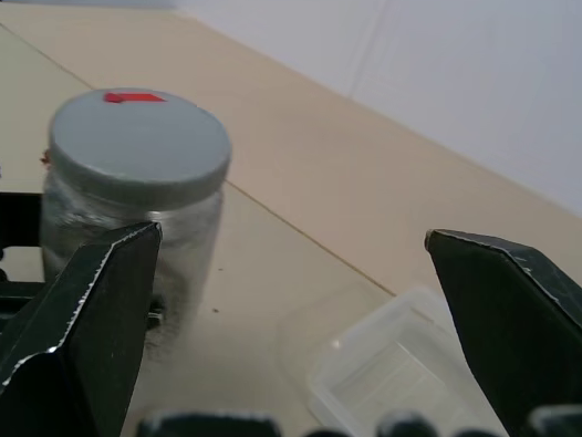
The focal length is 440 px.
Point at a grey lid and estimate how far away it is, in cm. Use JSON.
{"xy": [128, 148], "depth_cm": 11.9}
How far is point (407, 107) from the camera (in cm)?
65.1
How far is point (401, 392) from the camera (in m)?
0.251
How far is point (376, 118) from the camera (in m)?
0.668
